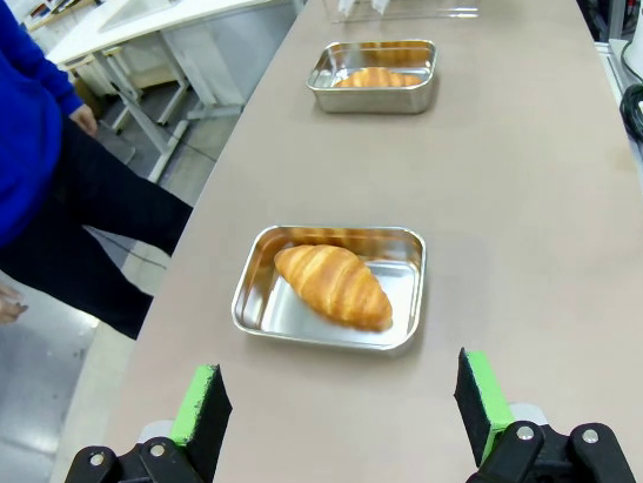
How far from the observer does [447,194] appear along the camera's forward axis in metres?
0.491

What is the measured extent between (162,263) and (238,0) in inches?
45.46

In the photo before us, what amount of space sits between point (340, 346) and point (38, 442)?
1.816 meters

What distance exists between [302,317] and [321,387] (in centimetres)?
8.0

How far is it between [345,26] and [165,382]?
2.322ft

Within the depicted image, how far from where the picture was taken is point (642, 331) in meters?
0.336

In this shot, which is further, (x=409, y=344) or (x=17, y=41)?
(x=17, y=41)

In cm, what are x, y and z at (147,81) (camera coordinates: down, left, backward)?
(-101.7, 111.2, -243.5)

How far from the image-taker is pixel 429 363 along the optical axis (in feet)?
1.276

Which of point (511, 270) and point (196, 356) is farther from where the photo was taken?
point (196, 356)

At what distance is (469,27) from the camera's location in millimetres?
674

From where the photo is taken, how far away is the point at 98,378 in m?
1.521

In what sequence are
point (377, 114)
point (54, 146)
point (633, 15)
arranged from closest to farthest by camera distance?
1. point (377, 114)
2. point (54, 146)
3. point (633, 15)

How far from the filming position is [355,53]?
25.37 inches

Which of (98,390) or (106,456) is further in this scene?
(98,390)

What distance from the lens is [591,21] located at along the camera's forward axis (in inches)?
61.85

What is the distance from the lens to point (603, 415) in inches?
12.17

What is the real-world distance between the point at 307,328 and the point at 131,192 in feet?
2.004

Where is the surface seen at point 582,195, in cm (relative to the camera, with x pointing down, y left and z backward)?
(-5.5, -30.9, -43.9)

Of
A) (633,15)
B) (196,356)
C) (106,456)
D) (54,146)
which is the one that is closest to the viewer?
(106,456)

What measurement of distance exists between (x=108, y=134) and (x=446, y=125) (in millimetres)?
2521

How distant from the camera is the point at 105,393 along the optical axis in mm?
1478

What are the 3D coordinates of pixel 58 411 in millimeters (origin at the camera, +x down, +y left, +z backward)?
(731, 1142, -1492)
